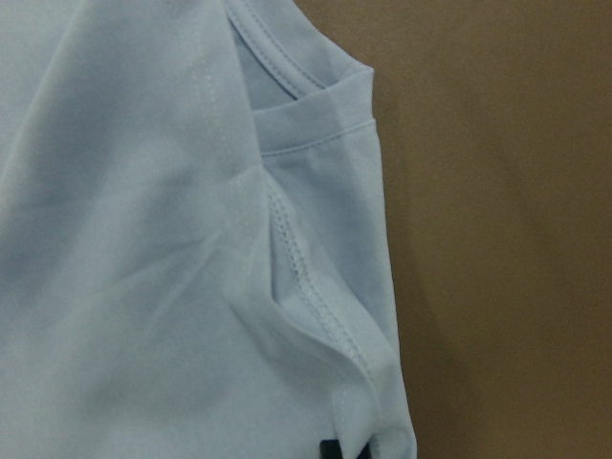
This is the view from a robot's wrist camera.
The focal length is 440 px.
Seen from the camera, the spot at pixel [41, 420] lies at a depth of 166 millimeters.
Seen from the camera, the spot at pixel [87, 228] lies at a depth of 175 millimeters.
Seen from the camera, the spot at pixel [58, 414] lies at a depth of 166 millimeters.
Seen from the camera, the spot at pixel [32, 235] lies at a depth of 172 millimeters.
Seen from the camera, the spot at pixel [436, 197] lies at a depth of 168 millimeters.
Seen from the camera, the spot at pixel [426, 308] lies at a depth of 167 millimeters.
